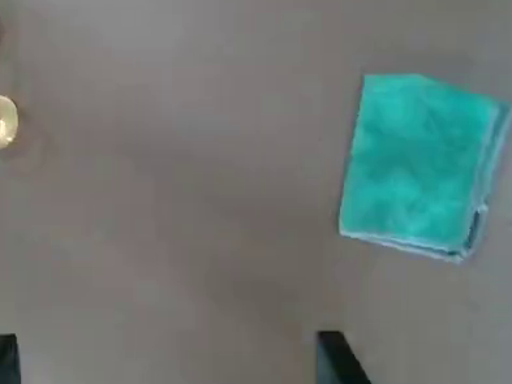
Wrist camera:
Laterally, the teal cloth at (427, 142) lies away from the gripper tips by 0.20 m to the right.
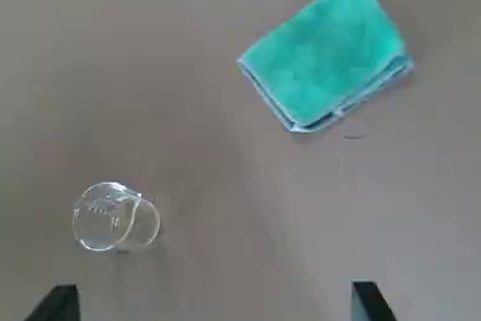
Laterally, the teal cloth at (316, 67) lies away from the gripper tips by 0.08 m to the right.
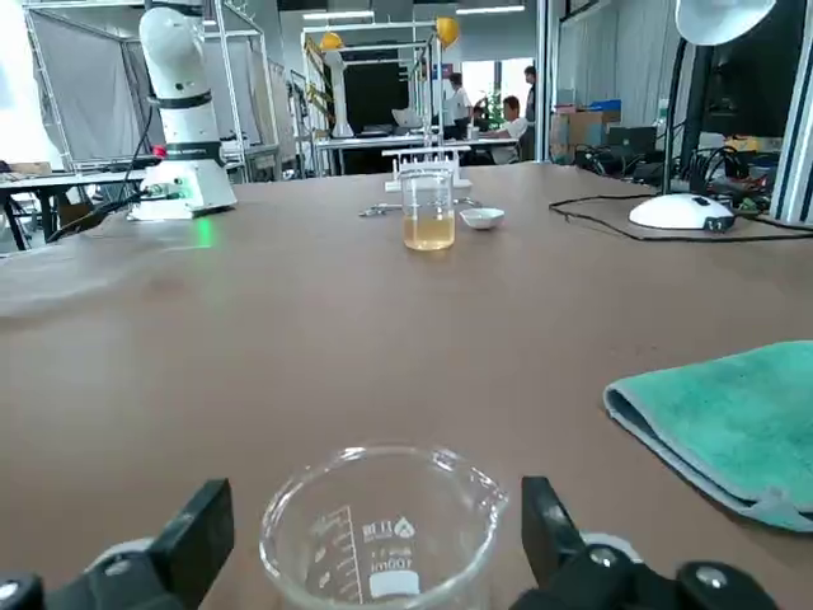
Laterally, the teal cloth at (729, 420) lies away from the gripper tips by 0.17 m to the right.
